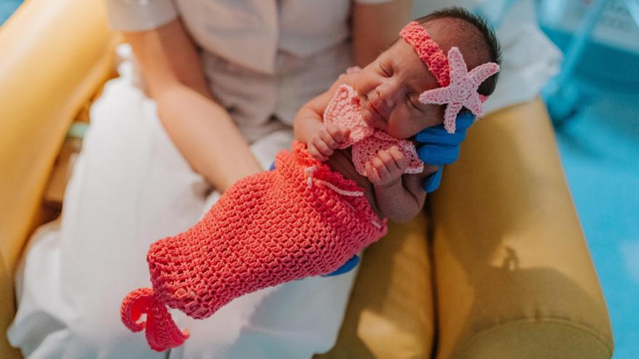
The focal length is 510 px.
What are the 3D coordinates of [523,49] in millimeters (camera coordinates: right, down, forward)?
(403, -256, 1001)

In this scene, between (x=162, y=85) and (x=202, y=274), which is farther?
(x=162, y=85)

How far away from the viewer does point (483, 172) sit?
859mm

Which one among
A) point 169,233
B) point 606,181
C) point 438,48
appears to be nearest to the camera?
point 438,48

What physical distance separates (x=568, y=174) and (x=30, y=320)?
1387 millimetres

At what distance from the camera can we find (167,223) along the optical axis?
0.78m

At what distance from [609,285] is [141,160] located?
1142 mm

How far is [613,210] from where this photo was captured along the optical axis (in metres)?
1.40

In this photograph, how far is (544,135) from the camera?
0.91 meters

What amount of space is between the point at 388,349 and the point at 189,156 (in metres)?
0.45

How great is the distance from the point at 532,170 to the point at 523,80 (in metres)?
0.22

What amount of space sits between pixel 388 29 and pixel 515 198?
0.33m

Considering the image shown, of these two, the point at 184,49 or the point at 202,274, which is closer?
the point at 202,274

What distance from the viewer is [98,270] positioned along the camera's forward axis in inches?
28.7

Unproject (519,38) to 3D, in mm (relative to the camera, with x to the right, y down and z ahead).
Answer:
(400, -282, 1016)

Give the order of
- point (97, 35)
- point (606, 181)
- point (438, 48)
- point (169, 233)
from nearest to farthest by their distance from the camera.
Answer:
point (438, 48) → point (169, 233) → point (97, 35) → point (606, 181)

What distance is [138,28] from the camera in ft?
2.81

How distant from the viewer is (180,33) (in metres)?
0.88

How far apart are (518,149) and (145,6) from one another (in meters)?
0.67

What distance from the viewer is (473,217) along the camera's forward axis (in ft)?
2.73

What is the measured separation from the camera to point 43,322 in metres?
0.72

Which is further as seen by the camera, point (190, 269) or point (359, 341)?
point (359, 341)

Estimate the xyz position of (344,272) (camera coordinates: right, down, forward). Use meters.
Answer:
(0.04, 0.14, 0.75)
